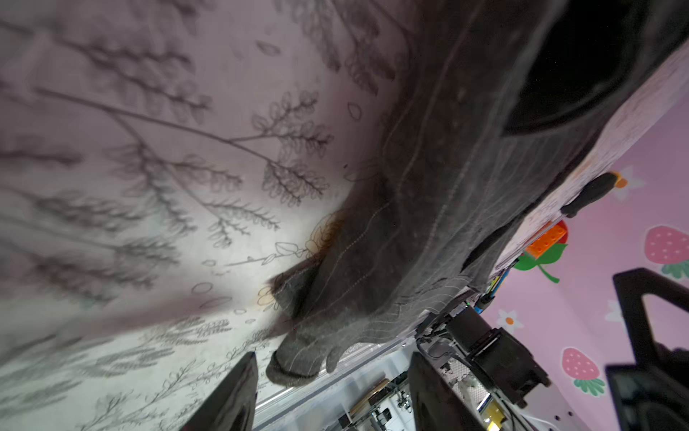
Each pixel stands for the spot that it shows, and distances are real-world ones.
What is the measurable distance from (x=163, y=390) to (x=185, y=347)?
0.103 ft

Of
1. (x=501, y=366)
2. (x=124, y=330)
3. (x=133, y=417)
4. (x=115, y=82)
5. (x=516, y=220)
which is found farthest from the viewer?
(x=501, y=366)

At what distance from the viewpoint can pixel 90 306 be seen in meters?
0.062

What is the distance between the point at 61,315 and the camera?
5.9 cm

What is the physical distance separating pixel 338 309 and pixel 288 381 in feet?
0.190

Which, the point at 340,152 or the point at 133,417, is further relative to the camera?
the point at 133,417

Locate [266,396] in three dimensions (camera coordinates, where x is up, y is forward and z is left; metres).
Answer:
(-0.141, 0.195, 0.065)

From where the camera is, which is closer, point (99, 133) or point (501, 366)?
point (99, 133)

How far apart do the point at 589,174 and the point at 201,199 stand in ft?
1.723

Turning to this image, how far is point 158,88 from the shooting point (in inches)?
1.72

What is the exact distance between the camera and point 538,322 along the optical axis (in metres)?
0.601

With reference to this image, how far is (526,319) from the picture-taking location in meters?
0.618

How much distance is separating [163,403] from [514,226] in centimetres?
25.0

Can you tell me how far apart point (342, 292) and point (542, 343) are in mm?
745

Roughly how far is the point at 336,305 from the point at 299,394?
0.699 feet

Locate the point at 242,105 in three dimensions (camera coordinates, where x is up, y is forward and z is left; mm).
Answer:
(23, 53, 23)

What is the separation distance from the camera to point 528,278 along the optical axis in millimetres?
611

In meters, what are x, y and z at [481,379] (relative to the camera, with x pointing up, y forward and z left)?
(-0.257, 0.402, -0.228)

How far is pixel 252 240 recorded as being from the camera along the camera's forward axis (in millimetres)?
81

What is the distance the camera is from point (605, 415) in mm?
523

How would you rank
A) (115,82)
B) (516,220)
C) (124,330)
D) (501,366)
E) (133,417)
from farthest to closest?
(501,366)
(516,220)
(133,417)
(124,330)
(115,82)

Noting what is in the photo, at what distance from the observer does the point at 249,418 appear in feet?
0.202

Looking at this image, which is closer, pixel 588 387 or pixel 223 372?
pixel 223 372
